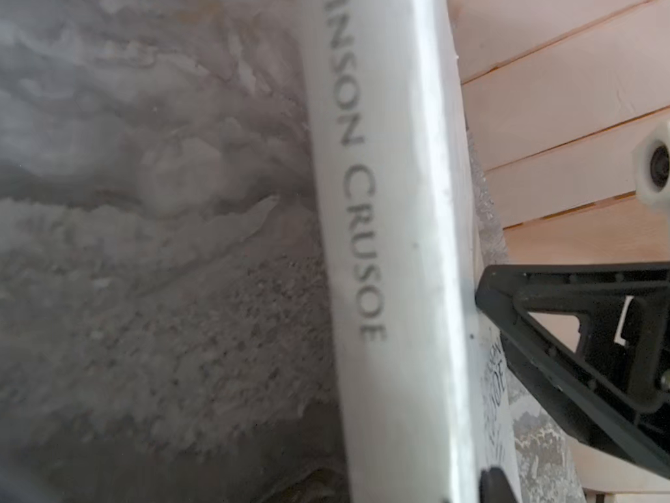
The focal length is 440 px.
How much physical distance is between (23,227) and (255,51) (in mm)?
75

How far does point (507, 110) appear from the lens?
1.049 feet

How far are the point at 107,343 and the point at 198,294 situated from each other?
0.02m

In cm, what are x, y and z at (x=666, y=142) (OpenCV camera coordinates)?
(13.8, -4.3, 15.6)

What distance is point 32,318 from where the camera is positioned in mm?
88

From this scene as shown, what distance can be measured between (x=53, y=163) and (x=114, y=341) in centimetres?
3.3

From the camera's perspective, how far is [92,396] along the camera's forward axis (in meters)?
0.09

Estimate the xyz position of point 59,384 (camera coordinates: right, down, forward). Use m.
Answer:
(-0.046, 0.021, 0.089)

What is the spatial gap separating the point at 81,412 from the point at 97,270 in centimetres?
2.4

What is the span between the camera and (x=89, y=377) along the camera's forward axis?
9.3 cm

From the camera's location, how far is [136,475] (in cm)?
9.5

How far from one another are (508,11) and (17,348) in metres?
0.33

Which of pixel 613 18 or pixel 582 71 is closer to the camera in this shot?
pixel 613 18

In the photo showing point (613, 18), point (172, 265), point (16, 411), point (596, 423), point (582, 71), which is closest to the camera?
point (16, 411)

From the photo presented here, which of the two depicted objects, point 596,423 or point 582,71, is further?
point 582,71

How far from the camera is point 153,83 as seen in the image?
0.11 meters

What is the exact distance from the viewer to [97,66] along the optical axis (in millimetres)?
103

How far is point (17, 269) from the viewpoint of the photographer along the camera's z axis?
0.09 m

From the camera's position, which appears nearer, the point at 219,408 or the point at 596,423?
the point at 219,408

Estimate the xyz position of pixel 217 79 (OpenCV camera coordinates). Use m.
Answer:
(-0.029, -0.042, 0.125)

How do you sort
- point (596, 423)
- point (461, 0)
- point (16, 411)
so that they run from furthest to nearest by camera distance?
1. point (461, 0)
2. point (596, 423)
3. point (16, 411)

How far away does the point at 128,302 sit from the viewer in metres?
0.10

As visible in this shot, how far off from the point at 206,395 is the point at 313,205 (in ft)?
0.20
